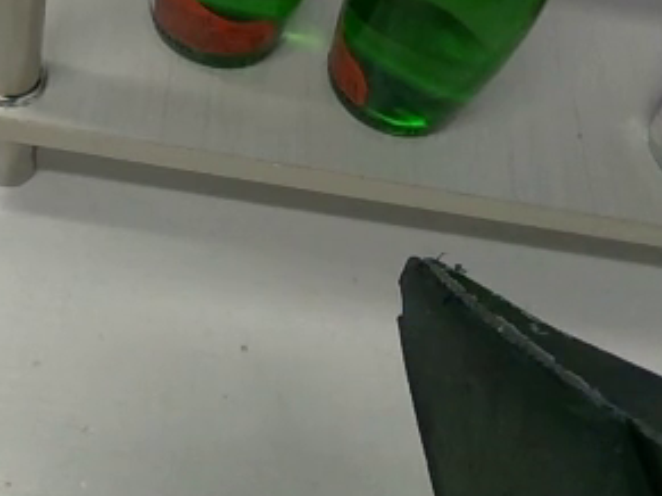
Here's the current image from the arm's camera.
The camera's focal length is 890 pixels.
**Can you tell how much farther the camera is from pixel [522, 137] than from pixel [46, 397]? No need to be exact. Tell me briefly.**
Roughly 5 centimetres farther from the camera.

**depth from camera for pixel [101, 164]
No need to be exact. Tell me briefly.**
Close to 40 centimetres.

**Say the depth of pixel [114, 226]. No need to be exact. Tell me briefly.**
Looks like 39 centimetres.

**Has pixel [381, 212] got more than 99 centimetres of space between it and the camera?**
no

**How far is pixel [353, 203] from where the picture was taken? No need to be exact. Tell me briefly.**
Roughly 44 centimetres.

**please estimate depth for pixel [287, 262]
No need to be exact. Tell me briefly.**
I'd say 41 centimetres.

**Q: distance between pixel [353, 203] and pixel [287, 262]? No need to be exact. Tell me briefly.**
Just about 5 centimetres.

